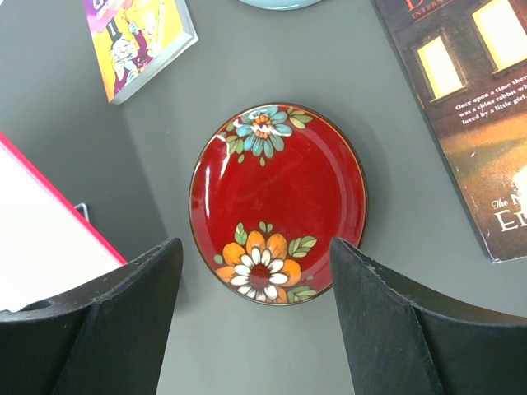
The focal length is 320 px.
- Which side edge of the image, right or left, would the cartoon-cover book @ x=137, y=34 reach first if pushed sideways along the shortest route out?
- Left
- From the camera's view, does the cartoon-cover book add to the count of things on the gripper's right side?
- No
